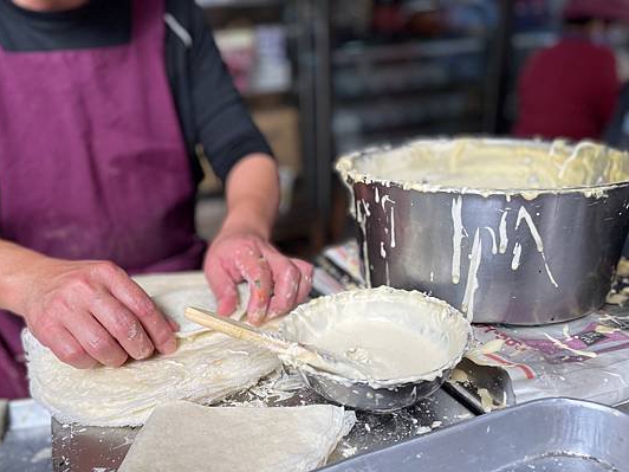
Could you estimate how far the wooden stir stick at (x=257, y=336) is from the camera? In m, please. 0.811 m
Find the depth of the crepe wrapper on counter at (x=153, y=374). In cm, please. 85.7 cm
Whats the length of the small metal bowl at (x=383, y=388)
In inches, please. 6.0 in
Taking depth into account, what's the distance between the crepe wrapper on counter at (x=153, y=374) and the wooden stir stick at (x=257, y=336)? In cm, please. 10.9 cm
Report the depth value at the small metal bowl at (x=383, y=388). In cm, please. 77.6 cm
